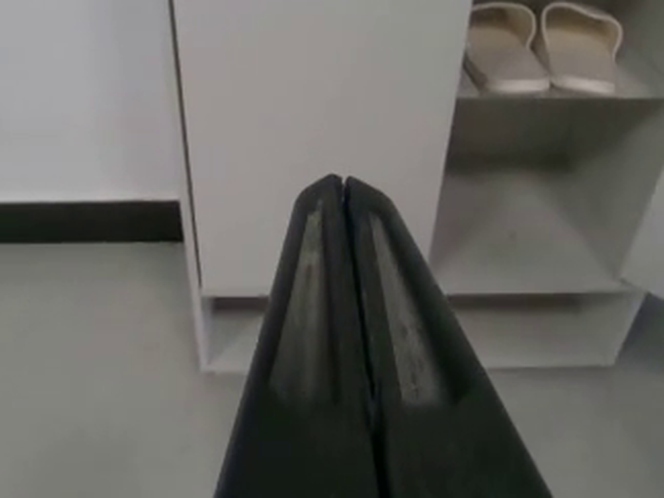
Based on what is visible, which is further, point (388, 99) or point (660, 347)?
point (660, 347)

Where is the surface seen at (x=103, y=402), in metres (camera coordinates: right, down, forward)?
(-0.251, 0.168, 0.725)

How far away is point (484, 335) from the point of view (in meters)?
0.806

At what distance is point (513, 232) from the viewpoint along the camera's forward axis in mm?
790

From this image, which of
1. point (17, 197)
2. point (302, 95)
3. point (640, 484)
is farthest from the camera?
point (17, 197)

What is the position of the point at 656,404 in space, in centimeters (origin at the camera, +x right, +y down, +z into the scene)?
(36.8, 17.6, 78.8)

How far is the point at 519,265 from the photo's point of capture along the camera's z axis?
2.476 feet

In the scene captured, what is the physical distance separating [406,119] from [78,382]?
465mm

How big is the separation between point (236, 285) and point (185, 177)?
139mm

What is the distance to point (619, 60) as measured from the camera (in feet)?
2.261

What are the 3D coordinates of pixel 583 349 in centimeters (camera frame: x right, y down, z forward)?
(29.1, 11.6, 80.1)

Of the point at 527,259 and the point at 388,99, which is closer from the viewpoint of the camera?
the point at 388,99

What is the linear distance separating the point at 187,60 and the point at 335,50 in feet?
0.393

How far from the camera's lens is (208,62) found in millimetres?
534

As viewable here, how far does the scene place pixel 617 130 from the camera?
74.9cm

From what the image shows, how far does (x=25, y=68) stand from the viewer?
76.3 centimetres

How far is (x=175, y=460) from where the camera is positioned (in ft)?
2.218

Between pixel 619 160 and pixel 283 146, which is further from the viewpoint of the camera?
pixel 619 160

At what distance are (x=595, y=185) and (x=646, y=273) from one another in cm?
13.8

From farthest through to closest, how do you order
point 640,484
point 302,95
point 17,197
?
point 17,197
point 640,484
point 302,95

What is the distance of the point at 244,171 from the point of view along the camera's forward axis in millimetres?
604

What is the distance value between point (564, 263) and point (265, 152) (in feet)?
1.212

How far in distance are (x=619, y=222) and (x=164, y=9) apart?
0.513 metres
